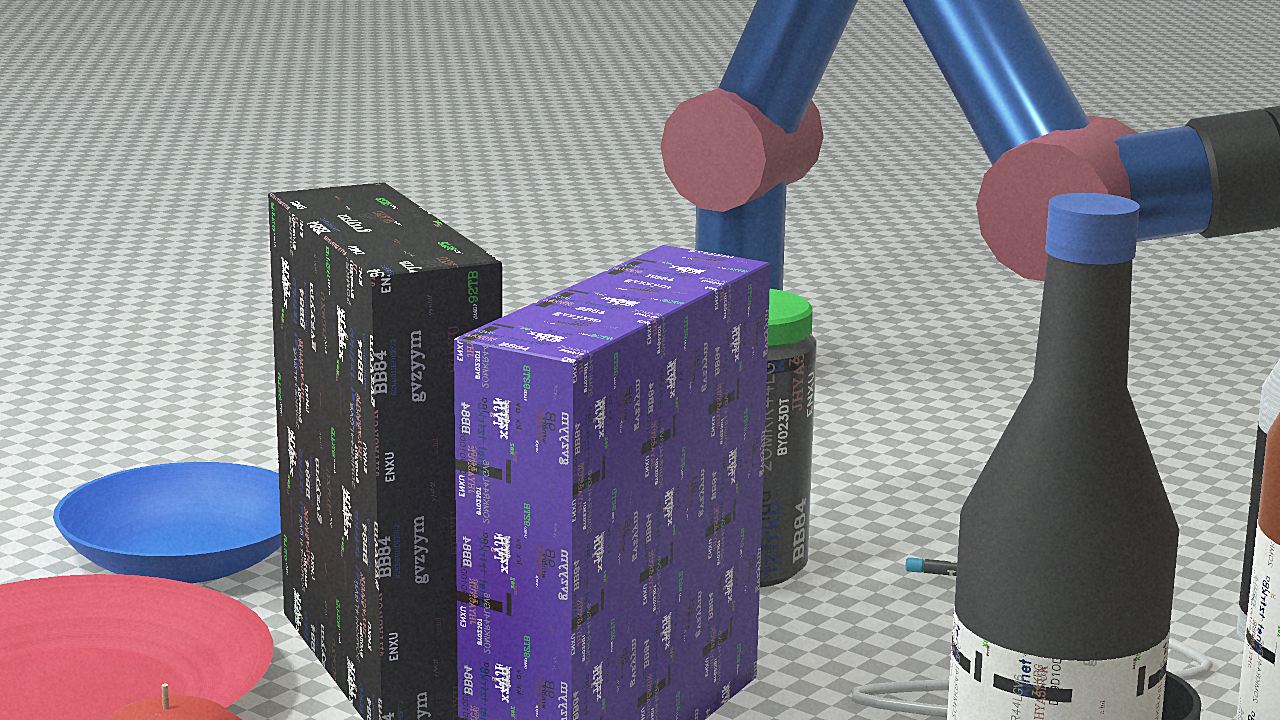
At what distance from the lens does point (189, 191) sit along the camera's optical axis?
199.2 cm

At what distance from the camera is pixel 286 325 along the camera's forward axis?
1.085 metres

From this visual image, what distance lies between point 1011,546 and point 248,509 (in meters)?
0.594

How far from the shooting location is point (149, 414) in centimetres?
144.0

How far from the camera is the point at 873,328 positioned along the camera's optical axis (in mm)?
1637

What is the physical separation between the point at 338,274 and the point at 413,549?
0.126 m

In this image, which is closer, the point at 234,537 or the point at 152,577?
the point at 152,577

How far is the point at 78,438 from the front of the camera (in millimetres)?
1397

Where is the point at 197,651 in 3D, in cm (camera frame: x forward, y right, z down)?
(109.2, -21.3, 14.0)

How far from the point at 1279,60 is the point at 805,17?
1.418m

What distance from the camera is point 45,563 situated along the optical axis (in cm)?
121.4

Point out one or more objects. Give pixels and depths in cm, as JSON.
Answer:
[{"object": "box", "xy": [613, 494], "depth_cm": 93.6}, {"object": "bottle", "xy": [1069, 509], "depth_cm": 76.5}]

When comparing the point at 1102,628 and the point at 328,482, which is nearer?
the point at 1102,628

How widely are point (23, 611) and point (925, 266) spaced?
884 mm

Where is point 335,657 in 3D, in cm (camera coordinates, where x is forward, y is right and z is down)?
(107.7, -14.5, 14.1)

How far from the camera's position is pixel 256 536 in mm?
1237

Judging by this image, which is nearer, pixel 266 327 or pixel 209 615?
pixel 209 615

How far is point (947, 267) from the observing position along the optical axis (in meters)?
1.794
